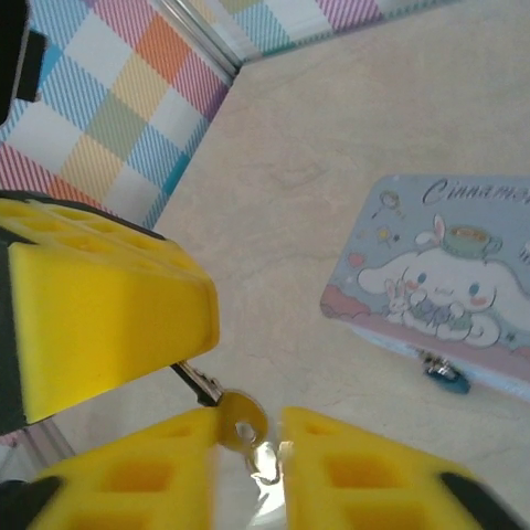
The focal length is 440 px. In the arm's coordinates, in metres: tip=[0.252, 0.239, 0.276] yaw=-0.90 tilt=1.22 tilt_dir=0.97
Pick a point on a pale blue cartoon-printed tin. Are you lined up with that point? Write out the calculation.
Pale blue cartoon-printed tin: at (468, 286)
Going straight down, the gripper lands at: (248, 430)
Error right in the image ≈ 0.028 m
Error up in the image ≈ 0.127 m
Image right, in the arm's axes = (cos(yaw), sin(yaw)) = (cos(-0.90), sin(-0.90)) = (0.622, -0.783)
Image up, in the arm's axes = (-sin(yaw), cos(yaw)) = (0.783, 0.622)
Move = error right × image right + error up × image up = 0.028 × (0.622, -0.783) + 0.127 × (0.783, 0.622) = (0.117, 0.057) m
Goal = tip + move = (0.252, 0.239) + (0.117, 0.057) = (0.369, 0.296) m
Distance to move = √(0.117² + 0.057²) = 0.130 m
Lined up (within 0.02 m)? 0.130 ≥ 0.02, so no
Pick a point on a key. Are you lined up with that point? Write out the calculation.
Key: at (237, 416)
Going straight down, the gripper lands at: (248, 430)
Error right in the image ≈ -0.002 m
Error up in the image ≈ 0.003 m
Image right, in the arm's axes = (cos(yaw), sin(yaw)) = (cos(-0.90), sin(-0.90)) = (0.622, -0.783)
Image up, in the arm's axes = (-sin(yaw), cos(yaw)) = (0.783, 0.622)
Move = error right × image right + error up × image up = -0.002 × (0.622, -0.783) + 0.003 × (0.783, 0.622) = (0.001, 0.003) m
Goal = tip + move = (0.252, 0.239) + (0.001, 0.003) = (0.253, 0.242) m
Distance to move = √(0.001² + 0.003²) = 0.003 m
Lined up (within 0.02 m)? 0.003 < 0.02, so yes
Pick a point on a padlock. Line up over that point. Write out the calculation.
Padlock: at (442, 372)
Going straight down, the gripper lands at: (248, 430)
Error right in the image ≈ -0.012 m, after correcting for the viewing angle (in raw pixels, the point is right of the landing spot)
Error up in the image ≈ 0.095 m
Image right, in the arm's axes = (cos(yaw), sin(yaw)) = (cos(-0.90), sin(-0.90)) = (0.622, -0.783)
Image up, in the arm's axes = (-sin(yaw), cos(yaw)) = (0.783, 0.622)
Move = error right × image right + error up × image up = -0.012 × (0.622, -0.783) + 0.095 × (0.783, 0.622) = (0.067, 0.068) m
Goal = tip + move = (0.252, 0.239) + (0.067, 0.068) = (0.319, 0.307) m
Distance to move = √(0.067² + 0.068²) = 0.095 m
Lined up before the move (within 0.02 m)? 0.095 ≥ 0.02, so no
